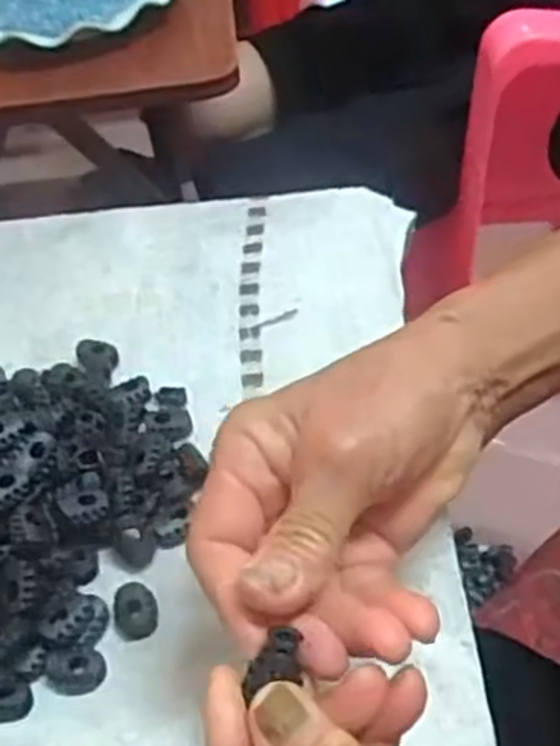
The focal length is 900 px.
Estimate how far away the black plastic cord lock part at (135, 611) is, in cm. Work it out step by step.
Edges: (135, 581), (135, 641)
True size ≈ 2.4 cm
Size in the image = 641 - 581 = 60 px
Distance from the camera = focal length * true size / size in the image = 900 * 2.4 / 60 = 36.0 cm
